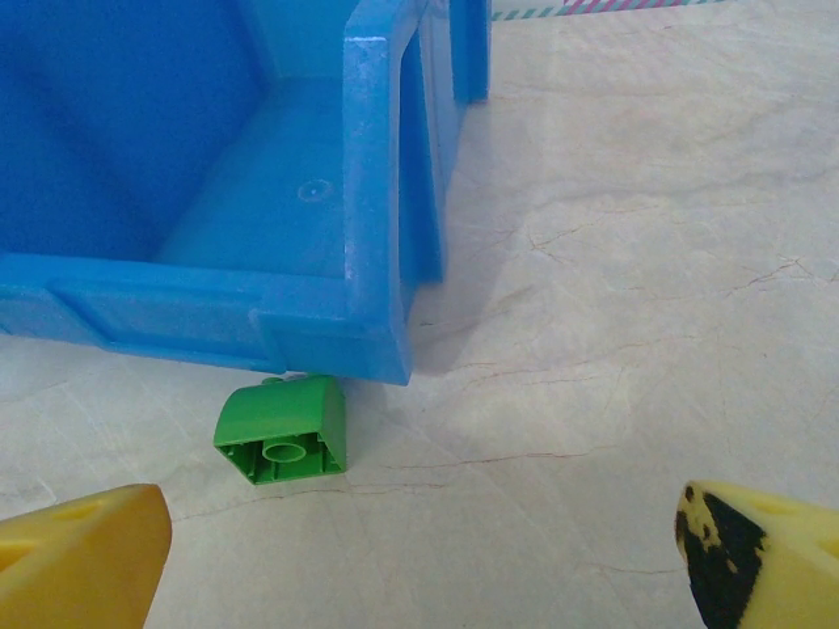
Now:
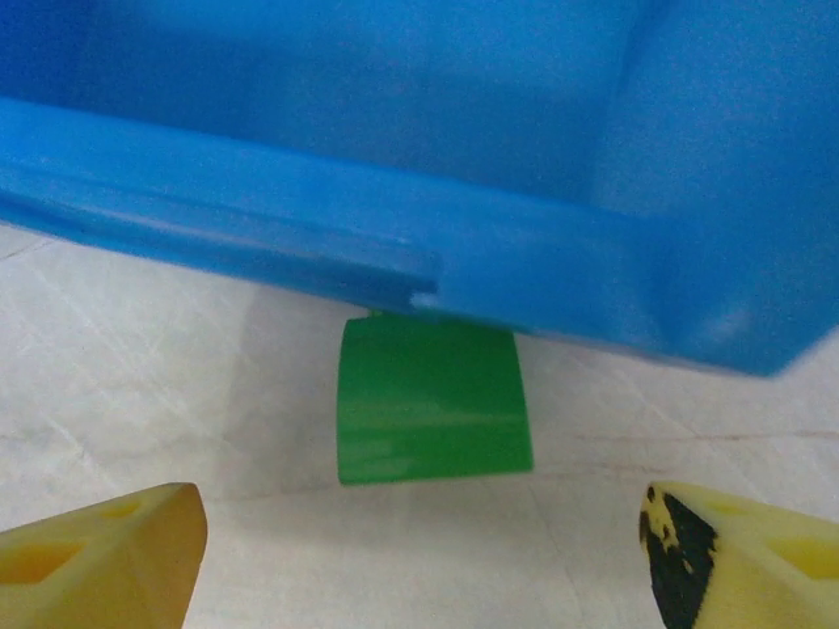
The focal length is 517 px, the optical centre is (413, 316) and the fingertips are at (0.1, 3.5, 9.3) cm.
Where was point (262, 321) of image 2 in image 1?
[200, 411]
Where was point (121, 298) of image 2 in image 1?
[115, 403]
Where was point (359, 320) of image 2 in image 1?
[249, 384]
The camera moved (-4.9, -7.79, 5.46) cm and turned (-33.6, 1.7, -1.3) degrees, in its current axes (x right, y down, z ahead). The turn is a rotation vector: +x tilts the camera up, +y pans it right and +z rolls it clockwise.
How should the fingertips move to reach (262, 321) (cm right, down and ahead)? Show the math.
In image 1: (200, 411)
Lens distortion: small
Corrected for the turn = (200, 411) rotated by (33.6, -1.7, 1.3) degrees = (166, 88)
Parallax in y = 88 - 321 = -233 px
Pixels from centre = 88 - 316 = -228 px
Depth = (focal length × move down - pixels from centre × move ahead) / parallax = (517 × (-7.79) - (-228) × 5.46) / (-233) = (-4027.43 - (-1244.88)) / (-233) = -2782.55 / (-233) = 11.9 cm
Right of the camera = (x - centre x) × depth / focal length = (262 - 413) × 11.9 / 517 = -3.5 cm
Down from the camera = (y - centre y) × depth / focal length = (321 - 316) × 11.9 / 517 = 0.1 cm
From the fingertips = (right, down, depth) - fingertips = (-3.5, 0.1, 11.9) - (0.1, 3.5, 9.3) = (-3.6, -3.4, 2.6) cm
Is that point where the fingertips would close? no
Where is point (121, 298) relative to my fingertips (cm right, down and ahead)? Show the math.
In image 1: (115, 403)
Lens distortion: small
Corrected for the turn = (115, 403) rotated by (33.6, -1.7, 1.3) degrees = (69, 76)
Parallax in y = 76 - 298 = -222 px
Pixels from centre = 76 - 316 = -240 px
Depth = (focal length × move down - pixels from centre × move ahead) / parallax = (517 × (-7.79) - (-240) × 5.46) / (-222) = (-4027.43 - (-1310.4)) / (-222) = -2717.03 / (-222) = 12.2 cm
Right of the camera = (x - centre x) × depth / focal length = (121 - 413) × 12.2 / 517 = -6.9 cm
Down from the camera = (y - centre y) × depth / focal length = (298 - 316) × 12.2 / 517 = -0.4 cm
From the fingertips = (right, down, depth) - fingertips = (-6.9, -0.4, 12.2) - (0.1, 3.5, 9.3) = (-7.0, -3.9, 2.9) cm
Is that point where the fingertips would close? no
